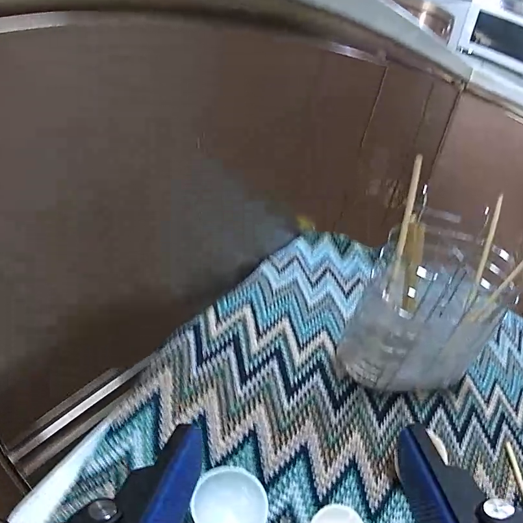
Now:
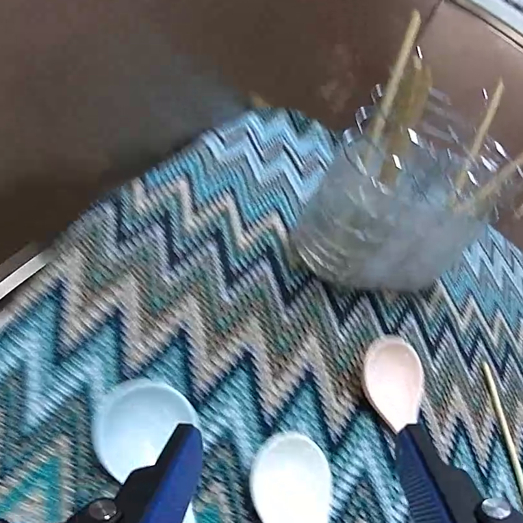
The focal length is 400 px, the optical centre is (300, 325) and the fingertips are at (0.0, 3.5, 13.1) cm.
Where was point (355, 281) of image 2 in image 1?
[391, 385]
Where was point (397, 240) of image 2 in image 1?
[419, 352]
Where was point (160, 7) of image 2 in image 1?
[210, 147]
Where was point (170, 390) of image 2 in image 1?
[244, 473]
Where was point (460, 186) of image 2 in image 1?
[469, 299]
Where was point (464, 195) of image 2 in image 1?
[471, 308]
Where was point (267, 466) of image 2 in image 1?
out of view
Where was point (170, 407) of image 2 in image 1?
[245, 485]
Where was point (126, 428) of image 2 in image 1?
[210, 505]
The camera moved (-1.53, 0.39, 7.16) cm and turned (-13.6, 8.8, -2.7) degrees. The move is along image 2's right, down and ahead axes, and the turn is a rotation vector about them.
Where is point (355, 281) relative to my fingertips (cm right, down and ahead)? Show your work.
In image 1: (391, 385)
Lens distortion: small
With the camera's turn undone = (391, 385) rotated by (13.6, -8.8, 2.7) degrees = (327, 292)
Parallax in x = 327 - 355 = -28 px
Pixels from centre = 327 - 300 = 27 px
Depth = (focal length × move right - pixels from centre × move ahead) / parallax = (400 × (-1.53) - 27 × 7.16) / (-28) = (-612 - 193.32) / (-28) = -805.32 / (-28) = 28.8 cm
Right of the camera = (x - centre x) × depth / focal length = (355 - 300) × 28.8 / 400 = 4.0 cm
Down from the camera = (y - centre y) × depth / focal length = (281 - 325) × 28.8 / 400 = -3.2 cm
Offset = (right, down, depth) - fingertips = (4.0, -3.2, 28.8) - (0.0, 3.5, 13.1) = (4.0, -6.7, 15.7) cm
Would closing now pinch that exact spot? no
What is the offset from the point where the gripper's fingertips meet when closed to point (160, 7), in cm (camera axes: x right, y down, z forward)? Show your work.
In image 1: (210, 147)
Lens distortion: too large to triangulate
Depth ≈ 19.0 cm
Right of the camera ≈ -9.3 cm
Down from the camera ≈ -21.2 cm
Offset = (right, down, depth) - fingertips = (-9.3, -21.2, 19.0) - (0.0, 3.5, 13.1) = (-9.3, -24.7, 5.9) cm
Would closing now pinch that exact spot? no
